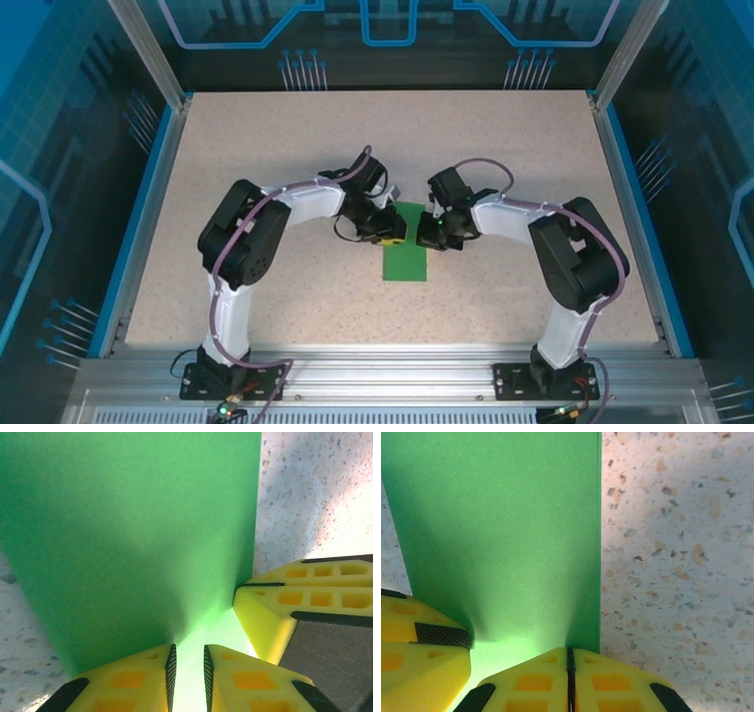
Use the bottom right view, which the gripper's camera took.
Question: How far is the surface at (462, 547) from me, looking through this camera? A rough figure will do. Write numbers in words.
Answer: ninety-nine millimetres

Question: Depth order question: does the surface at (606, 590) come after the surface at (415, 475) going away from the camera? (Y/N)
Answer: N

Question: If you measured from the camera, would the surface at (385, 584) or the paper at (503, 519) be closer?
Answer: the paper at (503, 519)

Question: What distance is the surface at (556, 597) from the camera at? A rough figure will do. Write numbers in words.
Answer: eighty-seven millimetres

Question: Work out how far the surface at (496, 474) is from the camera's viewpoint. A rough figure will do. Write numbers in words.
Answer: eighty-two millimetres

